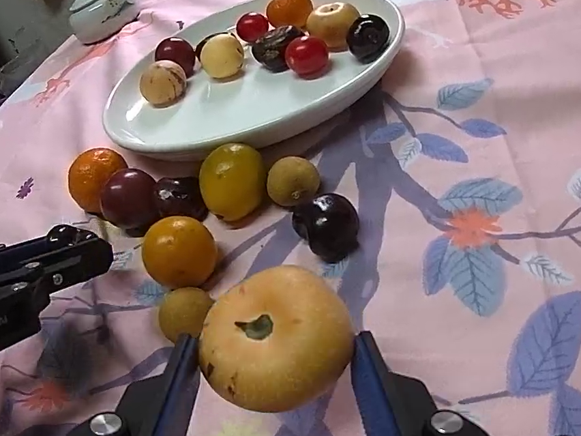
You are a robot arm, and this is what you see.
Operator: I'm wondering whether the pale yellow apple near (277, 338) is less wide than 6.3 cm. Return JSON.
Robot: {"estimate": true}
